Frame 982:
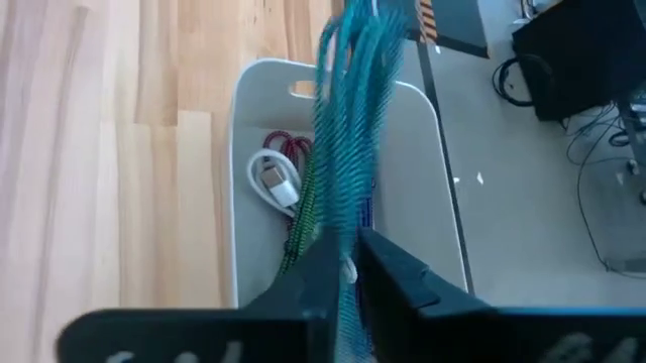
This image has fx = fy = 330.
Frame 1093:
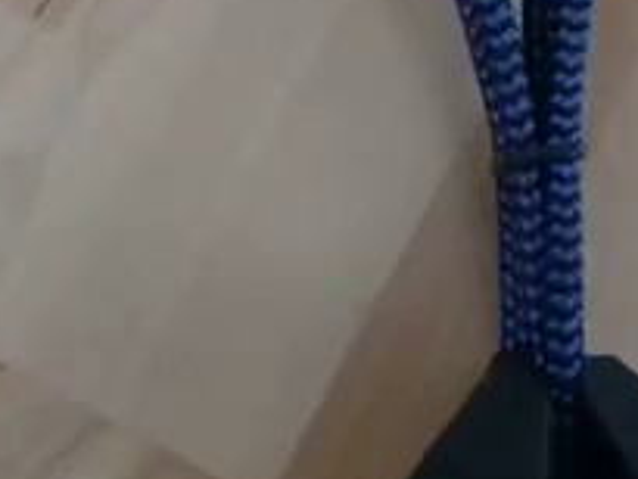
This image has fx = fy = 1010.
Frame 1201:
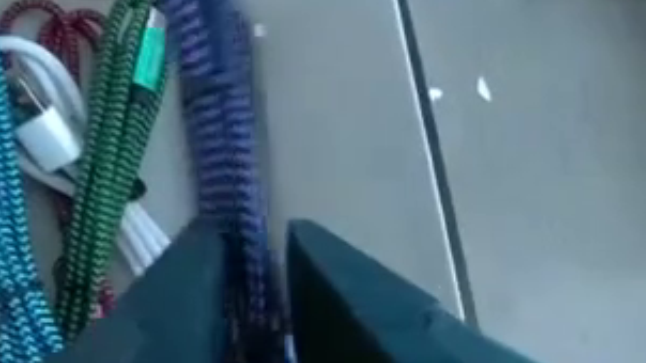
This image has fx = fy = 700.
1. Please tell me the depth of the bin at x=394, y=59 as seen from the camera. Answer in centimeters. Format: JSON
{"value_cm": 20.7}
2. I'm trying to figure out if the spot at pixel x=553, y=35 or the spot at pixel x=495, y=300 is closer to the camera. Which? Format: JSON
{"value": "spot at pixel x=495, y=300"}
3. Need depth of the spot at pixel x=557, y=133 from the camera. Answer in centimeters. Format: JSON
{"value_cm": 198.7}
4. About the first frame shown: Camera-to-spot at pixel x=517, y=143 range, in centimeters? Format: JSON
{"value_cm": 193.5}
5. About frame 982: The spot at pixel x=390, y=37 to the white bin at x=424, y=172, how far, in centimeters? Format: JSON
{"value_cm": 13.0}
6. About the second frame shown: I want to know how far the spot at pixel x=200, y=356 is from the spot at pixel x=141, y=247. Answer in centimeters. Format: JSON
{"value_cm": 1.2}
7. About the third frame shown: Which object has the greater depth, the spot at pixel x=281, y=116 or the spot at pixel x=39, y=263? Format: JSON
{"value": "spot at pixel x=281, y=116"}
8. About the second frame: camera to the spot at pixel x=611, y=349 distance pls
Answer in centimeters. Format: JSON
{"value_cm": 10.5}
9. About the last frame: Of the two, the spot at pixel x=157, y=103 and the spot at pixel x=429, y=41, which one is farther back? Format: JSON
{"value": "spot at pixel x=429, y=41"}
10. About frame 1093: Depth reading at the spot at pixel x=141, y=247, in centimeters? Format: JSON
{"value_cm": 10.4}
